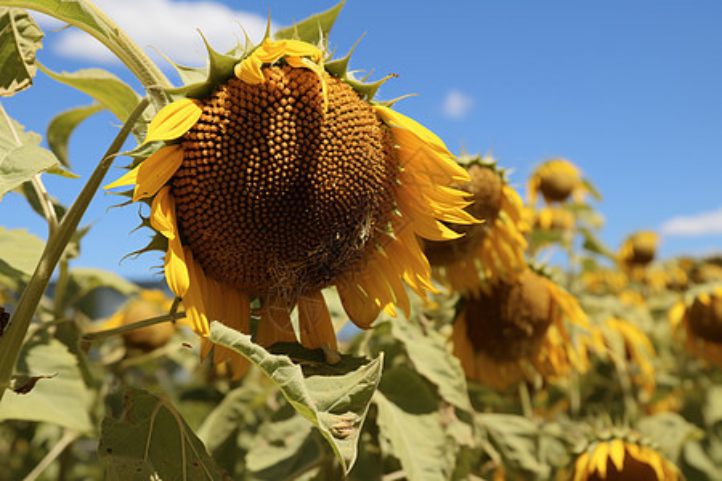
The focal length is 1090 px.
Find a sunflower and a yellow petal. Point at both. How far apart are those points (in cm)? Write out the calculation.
Sunflower: pixel (292, 196), depth ≈ 74.1 cm
Yellow petal: pixel (177, 268), depth ≈ 71.4 cm
Offset in the image plane ≈ 8.9 cm
Depth offset = 74.1 - 71.4 = 2.7 cm
Straight-line distance = √(offset in the image plane² + depth offset²) = √(8.9² + 2.7²) = 9.3 cm
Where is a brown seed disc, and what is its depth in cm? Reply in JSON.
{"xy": [283, 183], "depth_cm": 73.7}
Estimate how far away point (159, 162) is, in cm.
72.0
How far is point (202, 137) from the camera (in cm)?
73.2
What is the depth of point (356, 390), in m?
0.665
